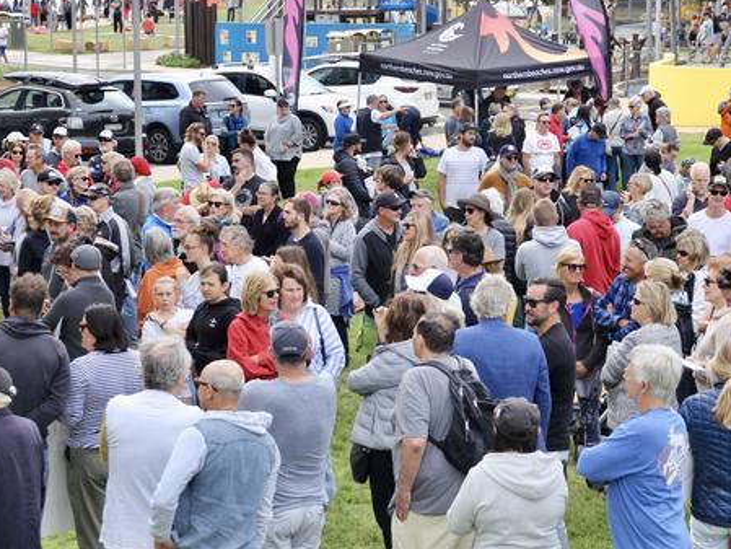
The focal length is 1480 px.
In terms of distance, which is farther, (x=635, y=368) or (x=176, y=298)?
(x=176, y=298)

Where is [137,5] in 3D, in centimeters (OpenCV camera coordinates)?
(-300, -354, 1970)

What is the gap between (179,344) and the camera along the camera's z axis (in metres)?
6.31

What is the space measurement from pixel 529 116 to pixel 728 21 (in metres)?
14.2

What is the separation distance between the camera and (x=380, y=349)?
7161 mm

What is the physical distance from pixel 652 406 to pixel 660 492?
36cm

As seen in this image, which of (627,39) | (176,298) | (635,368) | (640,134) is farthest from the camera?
(627,39)

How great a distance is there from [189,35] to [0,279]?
1389 inches

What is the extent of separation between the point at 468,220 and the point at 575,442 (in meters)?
1.72

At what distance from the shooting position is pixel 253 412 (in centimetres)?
626

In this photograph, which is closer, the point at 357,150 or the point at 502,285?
the point at 502,285

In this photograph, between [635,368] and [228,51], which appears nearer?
[635,368]

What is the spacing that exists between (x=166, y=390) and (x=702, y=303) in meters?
3.91

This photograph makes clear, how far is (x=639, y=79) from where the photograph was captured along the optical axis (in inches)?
1456

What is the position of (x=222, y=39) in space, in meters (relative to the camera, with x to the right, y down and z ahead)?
(-4.10, -6.72, 42.72)

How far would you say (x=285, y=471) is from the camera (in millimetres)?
6680

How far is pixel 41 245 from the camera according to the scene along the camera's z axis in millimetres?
11316

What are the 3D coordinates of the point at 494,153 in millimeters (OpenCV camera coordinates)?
(1640, -1536, 18865)

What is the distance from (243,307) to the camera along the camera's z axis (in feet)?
26.2

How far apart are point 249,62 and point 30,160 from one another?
2006 cm

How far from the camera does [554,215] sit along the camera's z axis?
34.0 feet

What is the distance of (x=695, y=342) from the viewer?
8.92 meters

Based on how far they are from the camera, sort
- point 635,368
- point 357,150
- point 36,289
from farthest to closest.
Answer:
point 357,150 → point 36,289 → point 635,368
